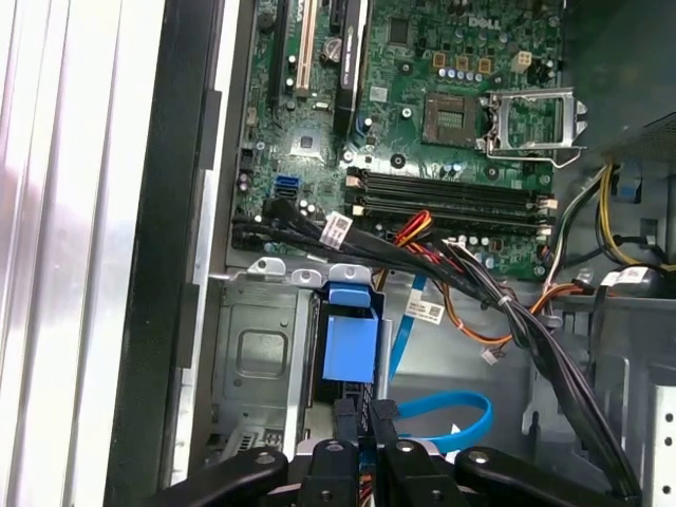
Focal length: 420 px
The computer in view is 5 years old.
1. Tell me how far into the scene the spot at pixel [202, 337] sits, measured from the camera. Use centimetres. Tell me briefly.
Maybe 16.4 cm.
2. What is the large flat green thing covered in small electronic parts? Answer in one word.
Motherboard
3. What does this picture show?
It shows the inside of an opened desktop computer, with a circuit board, bundles of cables and a black gripper at the bottom edge.
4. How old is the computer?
5 years old
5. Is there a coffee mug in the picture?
No, there is no coffee mug in view.
